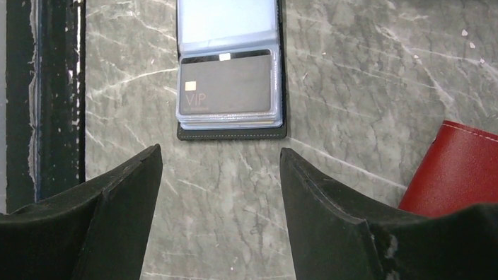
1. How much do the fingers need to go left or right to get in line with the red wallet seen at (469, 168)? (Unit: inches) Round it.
Right: 7 inches
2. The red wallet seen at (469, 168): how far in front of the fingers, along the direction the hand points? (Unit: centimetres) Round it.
Approx. 2 centimetres
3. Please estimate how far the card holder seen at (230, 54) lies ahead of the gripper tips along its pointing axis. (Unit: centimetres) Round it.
Approx. 14 centimetres
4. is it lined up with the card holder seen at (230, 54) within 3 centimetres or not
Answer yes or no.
No
